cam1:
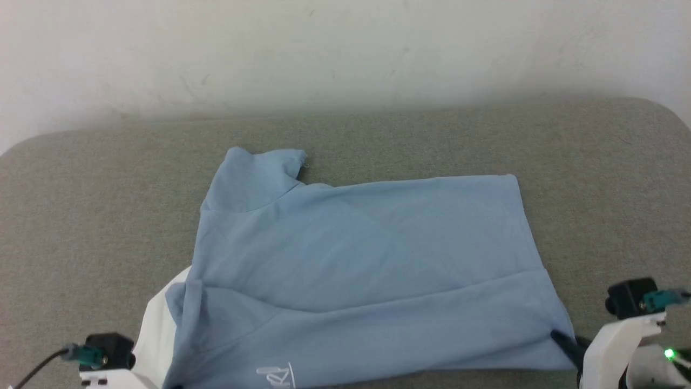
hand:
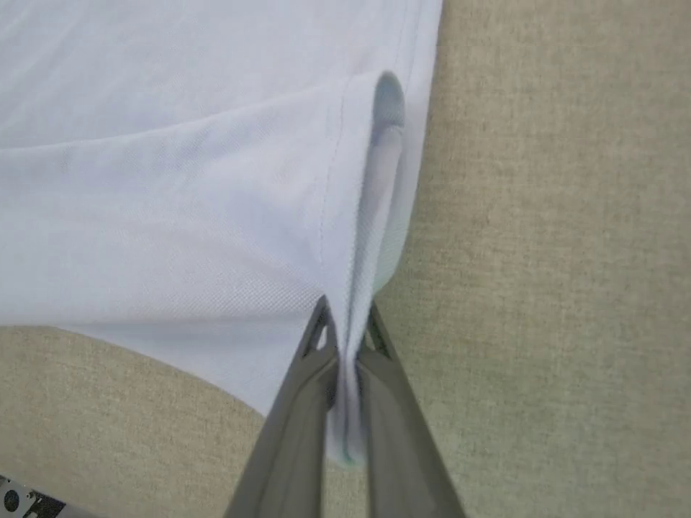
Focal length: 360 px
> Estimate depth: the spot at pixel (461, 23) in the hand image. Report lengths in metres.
0.152 metres
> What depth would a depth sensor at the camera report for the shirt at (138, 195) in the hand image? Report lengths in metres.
0.159 metres
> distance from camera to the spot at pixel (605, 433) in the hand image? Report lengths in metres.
0.123 metres
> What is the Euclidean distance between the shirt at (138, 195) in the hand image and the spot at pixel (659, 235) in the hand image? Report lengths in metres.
0.212 metres
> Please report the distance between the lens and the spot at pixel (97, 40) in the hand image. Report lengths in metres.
0.177 metres
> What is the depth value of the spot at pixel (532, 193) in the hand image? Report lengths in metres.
0.136 metres
